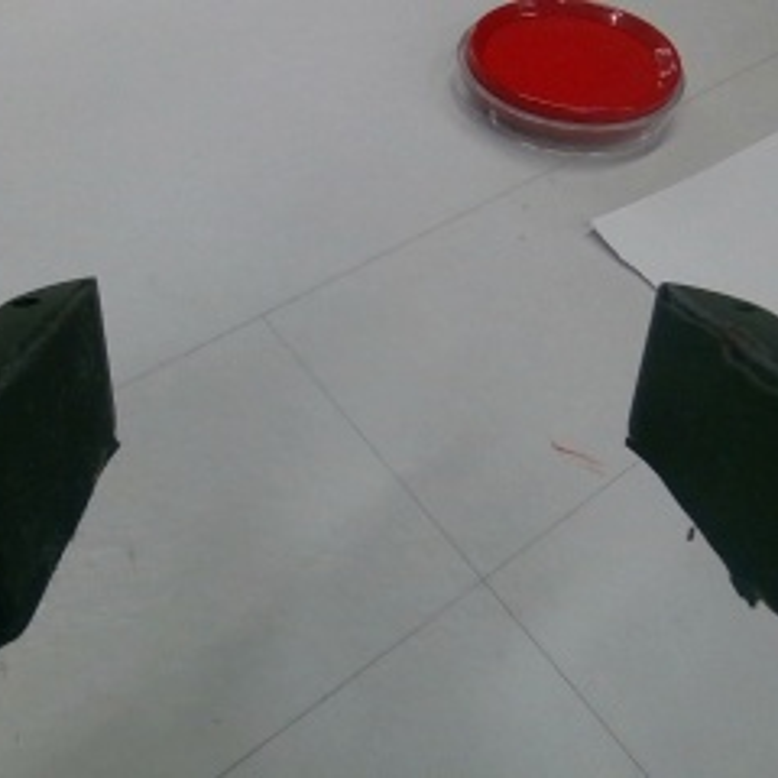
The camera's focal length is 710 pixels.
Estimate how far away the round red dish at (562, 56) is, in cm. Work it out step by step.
True size: about 7.7 cm
Opposite edges: (461, 53), (681, 73)
Apparent size = sqrt((681 - 461)^2 + (73 - 53)^2) = 221 px
Depth = focal length * true size / apparent size = 710 * 7.7 / 221 = 24.7 cm
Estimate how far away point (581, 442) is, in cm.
17.6
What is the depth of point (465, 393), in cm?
18.4
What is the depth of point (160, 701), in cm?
13.9
